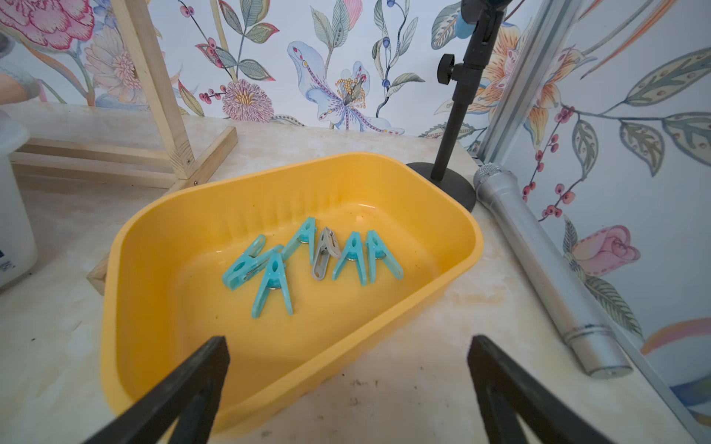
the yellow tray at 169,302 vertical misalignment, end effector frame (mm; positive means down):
51
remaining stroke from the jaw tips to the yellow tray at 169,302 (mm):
75
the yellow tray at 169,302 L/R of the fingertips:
left
